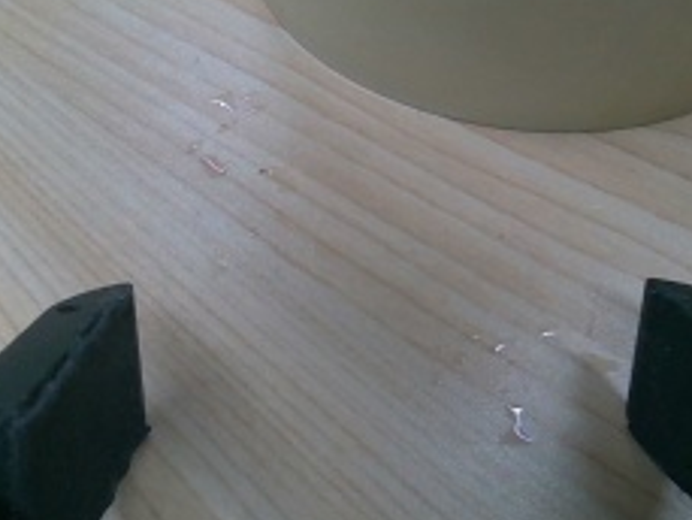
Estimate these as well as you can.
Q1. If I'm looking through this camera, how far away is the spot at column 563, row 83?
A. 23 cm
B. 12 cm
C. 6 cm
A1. B

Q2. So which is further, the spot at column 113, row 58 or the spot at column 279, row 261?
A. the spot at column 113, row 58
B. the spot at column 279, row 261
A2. A

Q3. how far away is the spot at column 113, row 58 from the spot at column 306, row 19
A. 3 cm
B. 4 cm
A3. B

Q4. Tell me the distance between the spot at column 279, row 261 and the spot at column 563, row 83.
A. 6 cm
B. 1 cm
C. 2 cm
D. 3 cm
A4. A

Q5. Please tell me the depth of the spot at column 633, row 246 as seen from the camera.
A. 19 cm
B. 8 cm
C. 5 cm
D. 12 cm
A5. D

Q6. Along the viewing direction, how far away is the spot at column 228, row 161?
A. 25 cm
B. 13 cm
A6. B

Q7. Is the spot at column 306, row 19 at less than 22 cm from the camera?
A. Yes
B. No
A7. A

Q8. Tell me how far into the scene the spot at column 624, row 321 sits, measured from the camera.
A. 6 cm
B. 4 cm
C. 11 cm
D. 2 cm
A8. C

